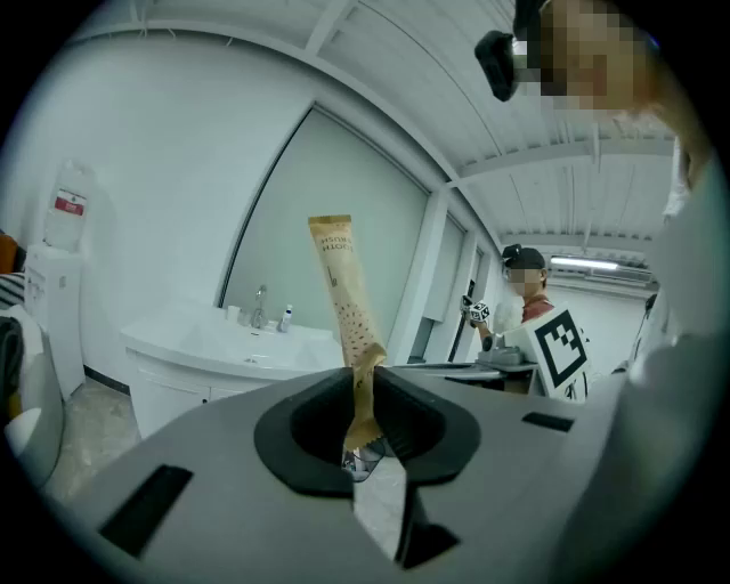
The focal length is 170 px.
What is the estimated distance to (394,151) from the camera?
1.445 m

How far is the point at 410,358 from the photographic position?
7.638 feet

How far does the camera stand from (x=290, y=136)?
972 millimetres

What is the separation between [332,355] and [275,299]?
0.566 meters

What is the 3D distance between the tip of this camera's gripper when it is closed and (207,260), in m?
1.077

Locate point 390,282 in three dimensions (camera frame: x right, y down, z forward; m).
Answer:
(0.265, -0.065, 1.713)

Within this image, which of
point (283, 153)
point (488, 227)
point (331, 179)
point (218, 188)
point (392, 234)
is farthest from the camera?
point (488, 227)

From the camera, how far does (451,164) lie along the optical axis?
1.557 m

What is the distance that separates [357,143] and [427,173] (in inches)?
32.71

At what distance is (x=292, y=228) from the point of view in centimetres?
112.1

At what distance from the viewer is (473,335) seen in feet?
9.145

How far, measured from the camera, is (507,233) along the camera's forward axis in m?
2.599

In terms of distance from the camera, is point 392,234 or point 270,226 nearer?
point 270,226

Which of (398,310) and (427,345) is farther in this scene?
(427,345)

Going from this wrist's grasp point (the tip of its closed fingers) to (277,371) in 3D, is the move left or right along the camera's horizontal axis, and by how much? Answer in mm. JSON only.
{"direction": "left", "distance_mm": 339}

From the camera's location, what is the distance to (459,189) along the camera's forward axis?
2.005 m

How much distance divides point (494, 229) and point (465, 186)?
1.287 meters

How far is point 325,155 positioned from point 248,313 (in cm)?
129.8

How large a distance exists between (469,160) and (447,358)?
8.665ft

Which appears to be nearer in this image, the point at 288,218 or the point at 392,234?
the point at 288,218

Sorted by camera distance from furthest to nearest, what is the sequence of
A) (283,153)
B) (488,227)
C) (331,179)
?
(488,227), (331,179), (283,153)

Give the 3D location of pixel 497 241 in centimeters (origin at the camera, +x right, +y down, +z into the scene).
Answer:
(246.6, -88.0, 265.5)

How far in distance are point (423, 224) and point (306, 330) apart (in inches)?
66.89

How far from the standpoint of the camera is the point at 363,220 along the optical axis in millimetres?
1447

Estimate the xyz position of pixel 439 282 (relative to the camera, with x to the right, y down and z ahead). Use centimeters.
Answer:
(105.3, -9.1, 229.0)

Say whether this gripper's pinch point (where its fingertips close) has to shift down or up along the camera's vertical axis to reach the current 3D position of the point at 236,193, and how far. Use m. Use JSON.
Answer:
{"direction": "up", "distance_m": 0.592}

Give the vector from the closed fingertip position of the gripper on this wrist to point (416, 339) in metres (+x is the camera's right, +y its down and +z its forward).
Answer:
(0.763, 0.690, 2.299)
